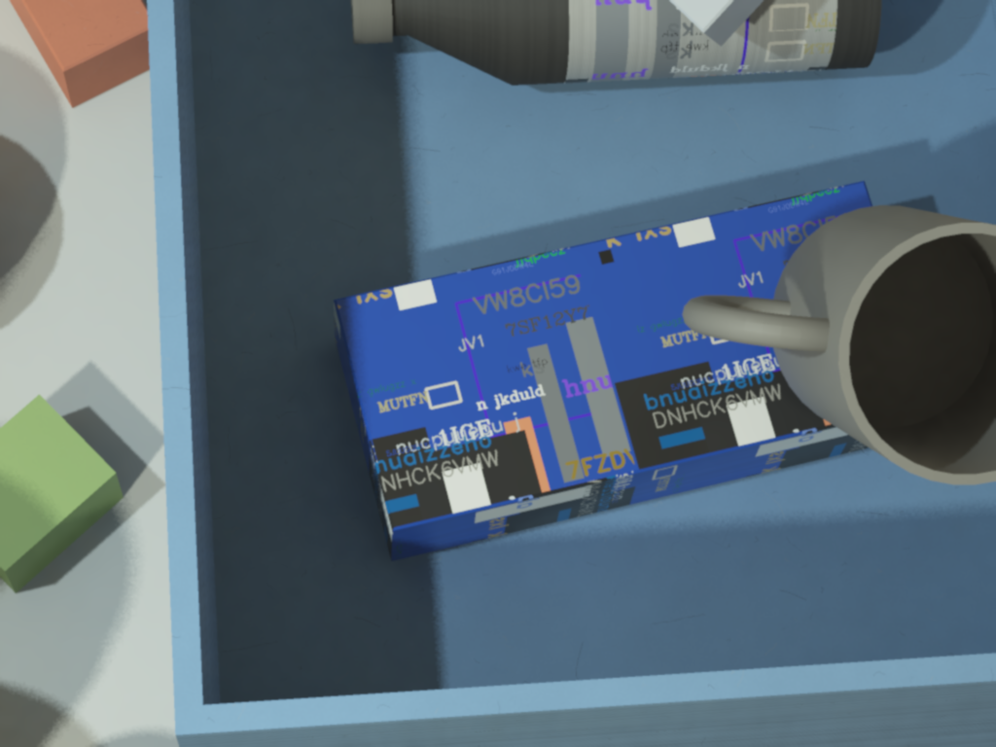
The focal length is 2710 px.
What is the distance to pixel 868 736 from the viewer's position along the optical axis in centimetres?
83.0

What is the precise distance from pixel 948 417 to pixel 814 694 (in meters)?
0.132

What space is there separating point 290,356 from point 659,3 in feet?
0.559

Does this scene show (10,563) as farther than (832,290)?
Yes

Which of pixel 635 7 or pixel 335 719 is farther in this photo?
pixel 635 7

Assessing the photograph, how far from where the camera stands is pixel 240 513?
2.926 feet

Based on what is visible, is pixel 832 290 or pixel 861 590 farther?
pixel 861 590

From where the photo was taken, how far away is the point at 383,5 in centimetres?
90.6

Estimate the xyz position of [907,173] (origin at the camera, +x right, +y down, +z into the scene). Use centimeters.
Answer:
(14.3, -7.0, 94.3)

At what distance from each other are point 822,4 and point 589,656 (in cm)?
22.9

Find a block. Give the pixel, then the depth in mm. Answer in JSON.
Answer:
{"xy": [47, 490], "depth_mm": 865}

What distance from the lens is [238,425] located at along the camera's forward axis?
0.902 meters

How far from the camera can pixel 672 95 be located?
948 mm

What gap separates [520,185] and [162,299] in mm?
184

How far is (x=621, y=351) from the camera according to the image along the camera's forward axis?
875mm

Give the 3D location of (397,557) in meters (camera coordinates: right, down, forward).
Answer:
(-0.033, 0.060, 0.886)

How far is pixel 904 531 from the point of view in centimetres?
90.0

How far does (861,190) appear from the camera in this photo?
2.946ft
